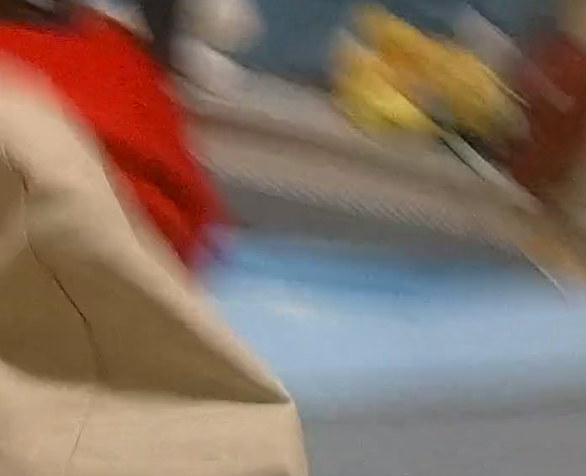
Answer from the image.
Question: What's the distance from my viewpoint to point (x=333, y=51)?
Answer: 182 cm.

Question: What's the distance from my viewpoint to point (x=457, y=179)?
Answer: 129 cm.

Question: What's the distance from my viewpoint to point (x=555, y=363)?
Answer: 74 cm.

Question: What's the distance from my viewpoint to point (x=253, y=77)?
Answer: 131 cm.

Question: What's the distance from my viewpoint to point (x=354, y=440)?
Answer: 52 cm.

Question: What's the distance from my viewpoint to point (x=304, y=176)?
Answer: 119 cm.

